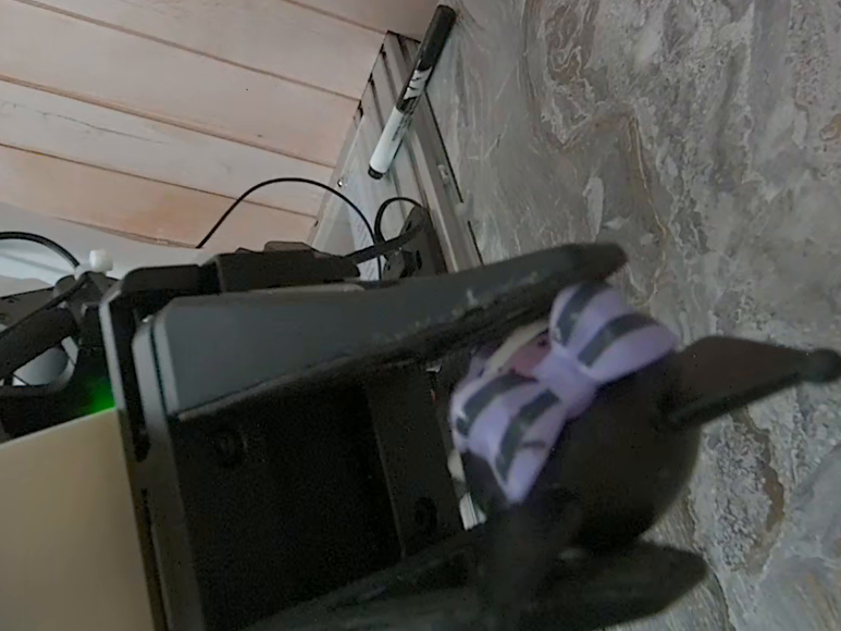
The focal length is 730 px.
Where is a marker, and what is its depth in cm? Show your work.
Location: (445, 13)
Opposite edges: (373, 177), (449, 7)
Size in the image = √((449 - 373)² + (177 - 7)²) = 186 px
True size ≈ 14.6 cm
Depth = focal length × true size / size in the image = 730 × 14.6 / 186 = 57.3 cm
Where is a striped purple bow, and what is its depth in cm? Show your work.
Location: (532, 385)
Opposite edges: (473, 454), (625, 303)
Size in the image = √((625 - 473)² + (454 - 303)²) = 214 px
True size ≈ 2.7 cm
Depth = focal length × true size / size in the image = 730 × 2.7 / 214 = 9.2 cm
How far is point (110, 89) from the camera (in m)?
0.679
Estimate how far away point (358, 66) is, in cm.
71.4
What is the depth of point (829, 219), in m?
0.231
